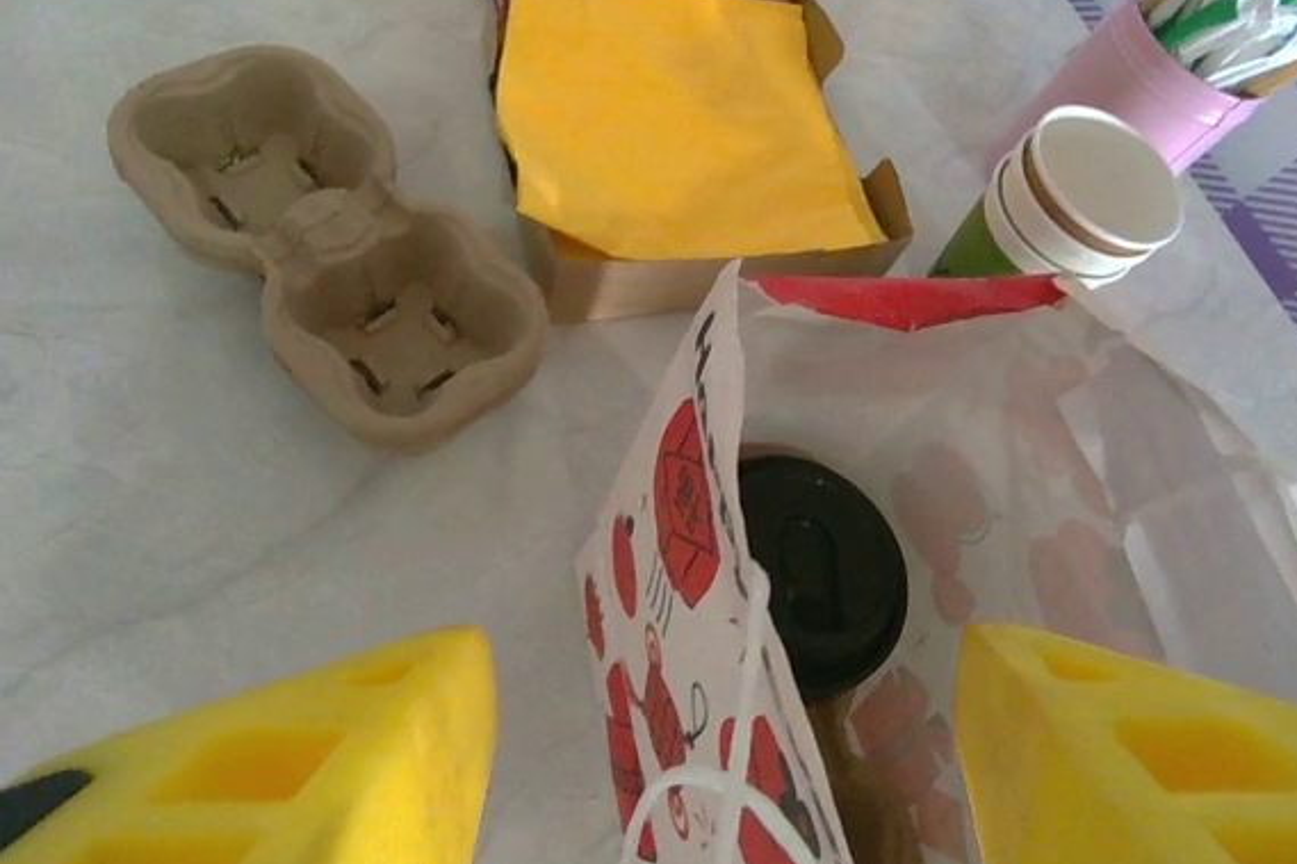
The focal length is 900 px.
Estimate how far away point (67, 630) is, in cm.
34.3
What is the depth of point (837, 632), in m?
0.302
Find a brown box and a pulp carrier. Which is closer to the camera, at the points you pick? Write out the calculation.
Brown box: at (598, 274), depth ≈ 44.3 cm
Pulp carrier: at (320, 254), depth ≈ 38.6 cm
Depths: 38.6 < 44.3
Closer: pulp carrier
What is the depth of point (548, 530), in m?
0.421
